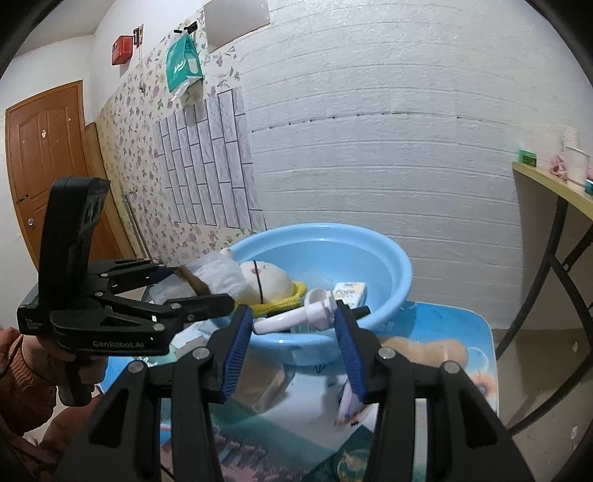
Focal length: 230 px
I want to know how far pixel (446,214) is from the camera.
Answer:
Around 57.2 cm
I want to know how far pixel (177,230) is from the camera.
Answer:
Around 121.3 cm
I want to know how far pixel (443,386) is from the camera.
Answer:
Around 5.4 cm
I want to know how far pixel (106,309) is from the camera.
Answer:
Around 10.0 cm
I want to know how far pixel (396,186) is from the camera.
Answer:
Around 61.0 cm
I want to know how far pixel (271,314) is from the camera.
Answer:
Around 23.4 cm
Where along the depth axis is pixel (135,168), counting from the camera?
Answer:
Around 114.2 cm
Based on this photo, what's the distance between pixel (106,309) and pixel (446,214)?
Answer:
Around 75.9 cm
